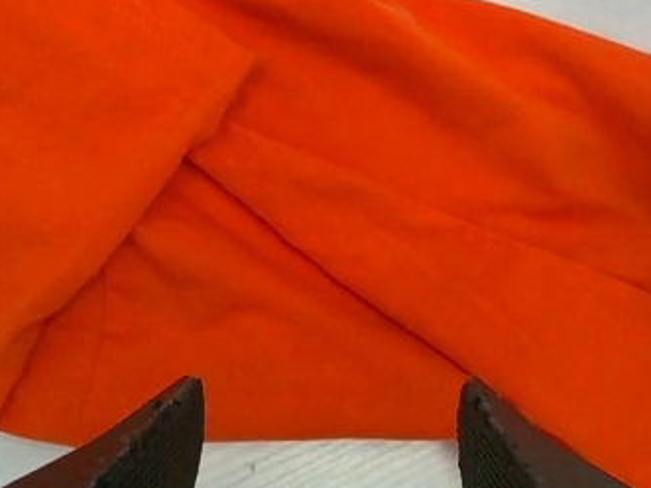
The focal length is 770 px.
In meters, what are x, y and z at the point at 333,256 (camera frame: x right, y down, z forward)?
(0.003, 0.005, 0.292)

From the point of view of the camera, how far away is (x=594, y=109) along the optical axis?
1.075 feet

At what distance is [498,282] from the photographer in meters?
0.302

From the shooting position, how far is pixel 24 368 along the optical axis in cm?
27.8

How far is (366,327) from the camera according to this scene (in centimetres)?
29.1

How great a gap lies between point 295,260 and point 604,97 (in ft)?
0.493

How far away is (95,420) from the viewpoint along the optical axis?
0.918ft

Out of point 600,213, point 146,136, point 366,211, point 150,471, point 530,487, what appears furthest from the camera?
point 600,213

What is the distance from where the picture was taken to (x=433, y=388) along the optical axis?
289 millimetres

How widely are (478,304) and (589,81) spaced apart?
4.31 inches

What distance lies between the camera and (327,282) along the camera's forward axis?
29.5cm

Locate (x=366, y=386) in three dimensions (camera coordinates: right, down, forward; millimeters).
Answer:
(16, 54, 287)

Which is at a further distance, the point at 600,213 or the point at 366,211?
the point at 600,213

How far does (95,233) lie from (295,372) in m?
0.088

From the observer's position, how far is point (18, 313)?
27.0 centimetres

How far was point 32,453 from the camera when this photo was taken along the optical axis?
0.933 ft

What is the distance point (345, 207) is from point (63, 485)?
8.36 inches

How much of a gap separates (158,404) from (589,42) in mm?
267

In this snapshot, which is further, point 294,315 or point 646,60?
point 646,60

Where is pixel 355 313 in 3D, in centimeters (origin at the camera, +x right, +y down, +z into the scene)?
(1.1, 2.7, 29.3)

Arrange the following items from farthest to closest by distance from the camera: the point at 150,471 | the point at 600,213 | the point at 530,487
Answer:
the point at 600,213, the point at 150,471, the point at 530,487

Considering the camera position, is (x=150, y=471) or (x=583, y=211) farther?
(x=583, y=211)

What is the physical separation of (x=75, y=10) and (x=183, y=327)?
0.117 m
